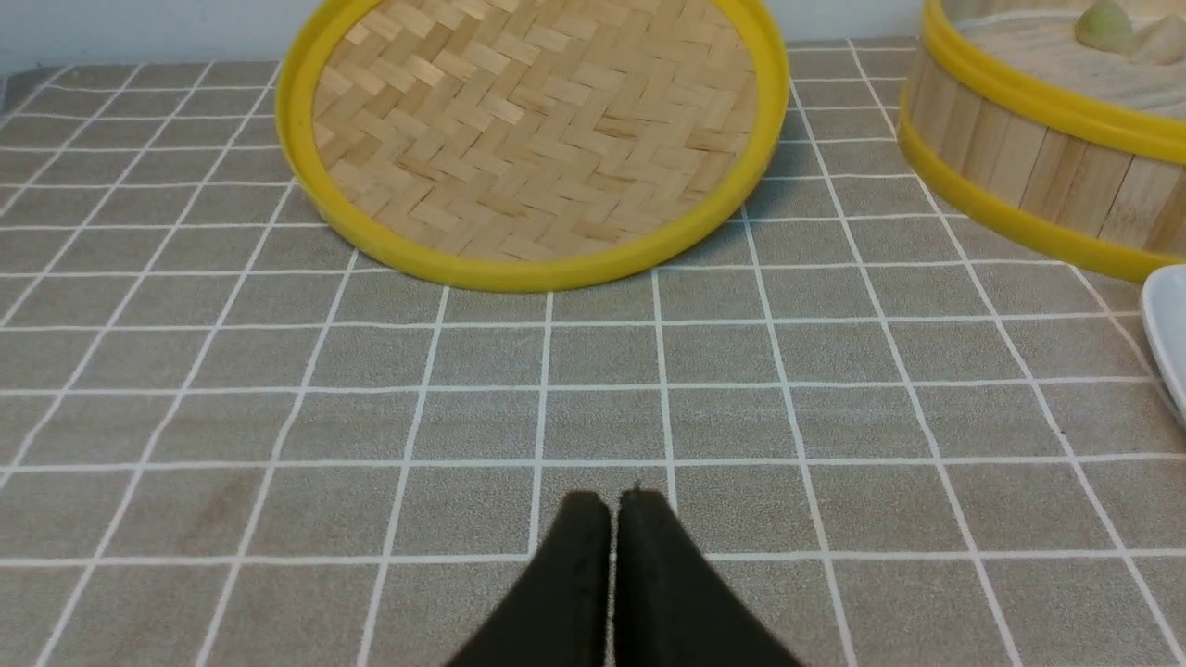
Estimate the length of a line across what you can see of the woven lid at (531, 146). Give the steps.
Actual span ≈ 23.6 cm
Edge pixels: (283, 146), (775, 146)
Apparent span = 775 − 283 = 492 px
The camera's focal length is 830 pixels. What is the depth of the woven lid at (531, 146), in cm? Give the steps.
Distance = focal length × actual span / apparent span = 830 × 23.6 / 492 = 39.8 cm
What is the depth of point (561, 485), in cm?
28.9
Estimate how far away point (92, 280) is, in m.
0.377
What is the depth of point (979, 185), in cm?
40.4
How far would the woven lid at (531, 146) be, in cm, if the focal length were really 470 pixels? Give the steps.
Distance = focal length × actual span / apparent span = 470 × 23.6 / 492 = 22.5 cm
